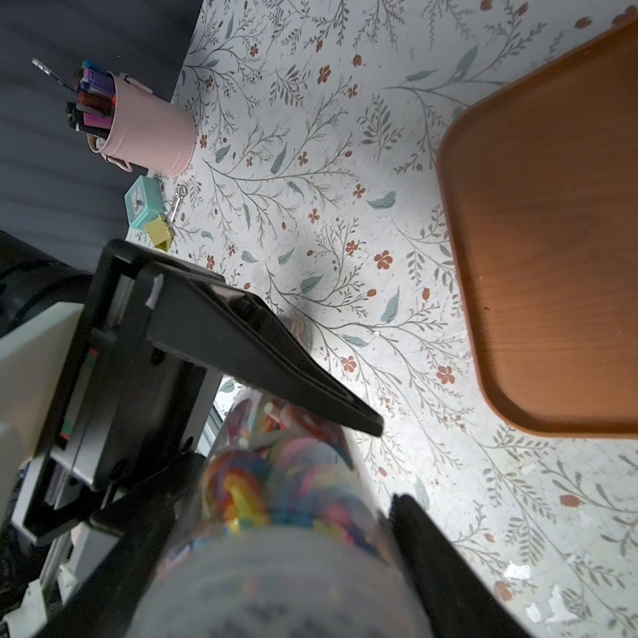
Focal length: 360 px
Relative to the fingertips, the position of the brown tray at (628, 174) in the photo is higher.
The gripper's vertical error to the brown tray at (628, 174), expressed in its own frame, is 0.06 m up.
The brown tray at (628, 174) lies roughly 0.26 m from the fingertips.
